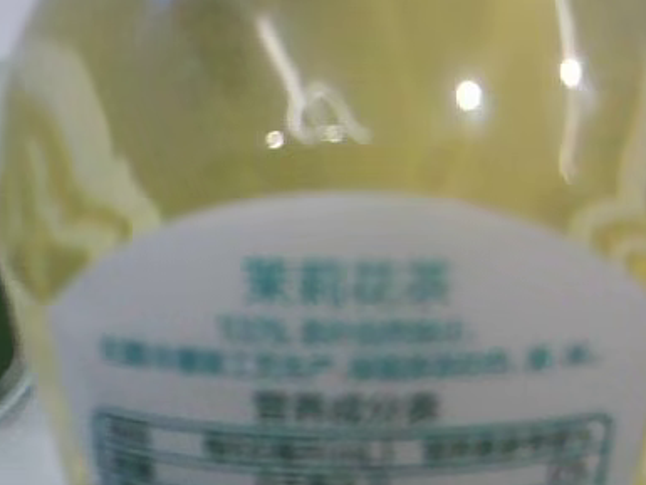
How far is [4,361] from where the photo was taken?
29.7 centimetres

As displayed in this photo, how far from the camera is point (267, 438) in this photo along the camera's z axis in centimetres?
5.7

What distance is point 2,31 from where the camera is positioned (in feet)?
1.753

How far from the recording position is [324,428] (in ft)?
0.184

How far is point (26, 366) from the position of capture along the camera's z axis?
1.018ft

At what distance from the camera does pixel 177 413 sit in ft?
0.187

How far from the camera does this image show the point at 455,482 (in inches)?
2.31

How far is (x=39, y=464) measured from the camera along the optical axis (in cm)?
30.6
